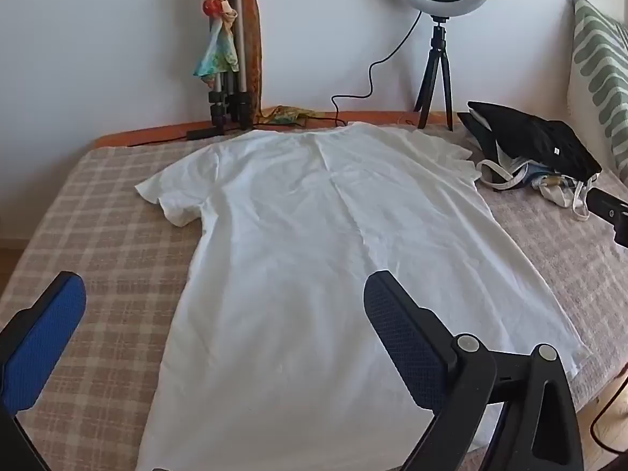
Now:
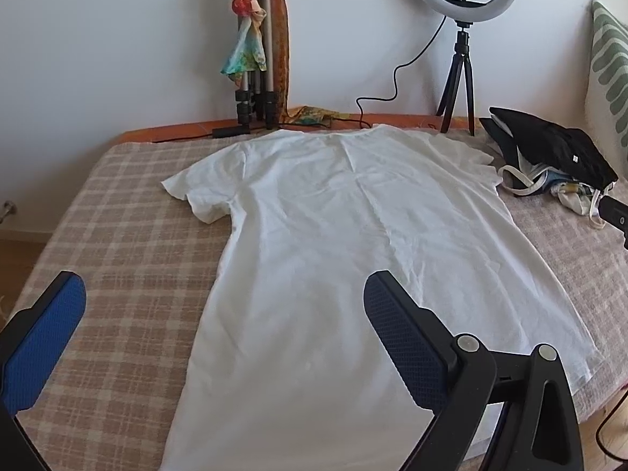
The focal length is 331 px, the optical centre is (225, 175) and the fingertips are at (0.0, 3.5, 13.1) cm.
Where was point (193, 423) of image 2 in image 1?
[167, 427]
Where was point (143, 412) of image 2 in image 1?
[118, 415]
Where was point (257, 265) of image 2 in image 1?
[228, 268]
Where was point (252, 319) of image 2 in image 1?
[224, 322]
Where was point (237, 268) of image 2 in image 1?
[208, 271]
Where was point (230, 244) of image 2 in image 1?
[200, 247]
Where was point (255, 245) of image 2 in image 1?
[227, 248]
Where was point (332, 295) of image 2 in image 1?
[306, 297]
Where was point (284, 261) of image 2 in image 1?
[257, 264]
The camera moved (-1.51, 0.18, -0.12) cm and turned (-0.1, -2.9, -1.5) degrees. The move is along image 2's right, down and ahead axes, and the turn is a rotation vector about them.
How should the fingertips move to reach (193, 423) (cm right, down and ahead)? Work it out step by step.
In image 1: (167, 427)
Lens distortion: too large to triangulate
Estimated depth ~ 20.1 cm
Right of the camera ~ -2.5 cm
Down from the camera ~ 19.1 cm
Offset = (right, down, depth) - fingertips = (-2.5, 19.1, 20.1) - (0.0, 3.5, 13.1) = (-2.5, 15.6, 7.0) cm
Would the fingertips close on that exact spot? no
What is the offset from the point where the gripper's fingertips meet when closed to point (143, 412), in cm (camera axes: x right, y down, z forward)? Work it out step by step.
In image 1: (118, 415)
Lens distortion: too large to triangulate
Estimated depth ~ 21.3 cm
Right of the camera ~ -6.7 cm
Down from the camera ~ 19.3 cm
Offset = (right, down, depth) - fingertips = (-6.7, 19.3, 21.3) - (0.0, 3.5, 13.1) = (-6.7, 15.8, 8.2) cm
Would the fingertips close on that exact spot? no
